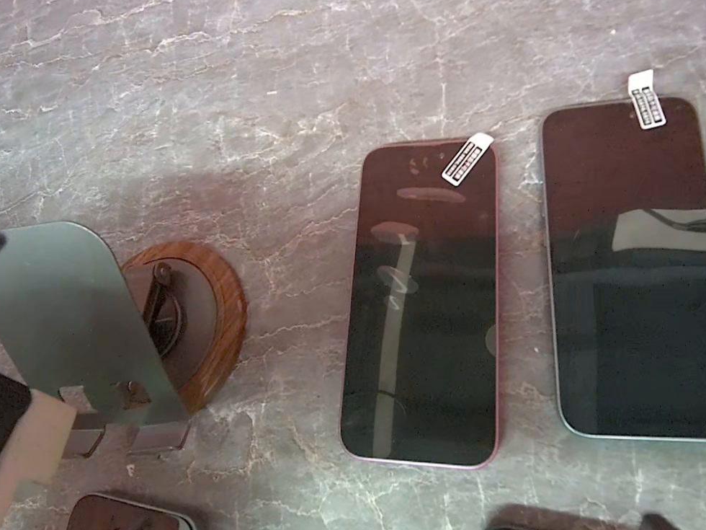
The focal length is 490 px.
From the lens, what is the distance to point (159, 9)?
1.183ft

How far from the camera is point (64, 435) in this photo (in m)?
0.170

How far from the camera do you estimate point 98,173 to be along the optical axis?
1.066ft

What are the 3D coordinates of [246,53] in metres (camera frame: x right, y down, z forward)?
(-0.067, -0.128, 0.323)

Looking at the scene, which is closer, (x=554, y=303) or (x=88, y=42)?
(x=554, y=303)

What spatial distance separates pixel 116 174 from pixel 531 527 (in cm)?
29.7

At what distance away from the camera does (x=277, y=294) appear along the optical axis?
0.260 metres

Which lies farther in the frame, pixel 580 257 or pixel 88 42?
pixel 88 42

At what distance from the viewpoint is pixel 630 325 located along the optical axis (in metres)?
0.198

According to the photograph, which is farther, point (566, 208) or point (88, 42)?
point (88, 42)

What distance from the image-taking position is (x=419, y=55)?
0.931 feet

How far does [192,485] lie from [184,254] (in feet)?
0.366

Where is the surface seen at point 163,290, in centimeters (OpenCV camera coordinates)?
(-9.8, 1.3, 26.3)

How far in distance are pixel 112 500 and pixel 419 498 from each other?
0.483 feet

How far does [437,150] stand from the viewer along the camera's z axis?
0.248 m

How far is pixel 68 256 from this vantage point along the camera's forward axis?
0.628 feet

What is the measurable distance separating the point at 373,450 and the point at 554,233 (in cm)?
12.3

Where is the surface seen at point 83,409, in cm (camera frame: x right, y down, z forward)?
(-12.3, 6.2, 23.4)

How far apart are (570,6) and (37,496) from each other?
1.232 feet

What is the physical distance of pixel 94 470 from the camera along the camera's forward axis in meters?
0.257

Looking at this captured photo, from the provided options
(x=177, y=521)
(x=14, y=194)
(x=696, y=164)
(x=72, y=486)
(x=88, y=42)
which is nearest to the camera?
(x=696, y=164)

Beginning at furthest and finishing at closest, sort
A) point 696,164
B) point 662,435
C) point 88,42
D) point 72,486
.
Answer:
1. point 88,42
2. point 72,486
3. point 696,164
4. point 662,435

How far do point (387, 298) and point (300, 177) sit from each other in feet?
0.296
